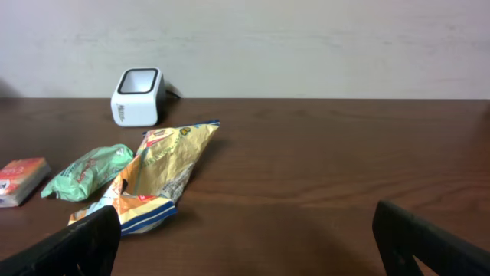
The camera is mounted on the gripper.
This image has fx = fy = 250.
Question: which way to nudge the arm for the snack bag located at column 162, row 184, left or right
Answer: left

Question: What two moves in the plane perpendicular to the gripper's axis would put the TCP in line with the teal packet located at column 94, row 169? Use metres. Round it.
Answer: 0.20 left; 0.11 down

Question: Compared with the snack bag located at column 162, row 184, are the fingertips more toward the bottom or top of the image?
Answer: Bottom.

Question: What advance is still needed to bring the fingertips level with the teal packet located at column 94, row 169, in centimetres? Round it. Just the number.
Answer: 21

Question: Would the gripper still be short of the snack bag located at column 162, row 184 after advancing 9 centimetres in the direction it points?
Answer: Yes.

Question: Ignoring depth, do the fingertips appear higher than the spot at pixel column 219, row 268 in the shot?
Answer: Yes.

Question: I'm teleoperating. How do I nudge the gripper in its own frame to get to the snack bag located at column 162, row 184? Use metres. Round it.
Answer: 0.11 left; 0.12 down; 0.20 forward

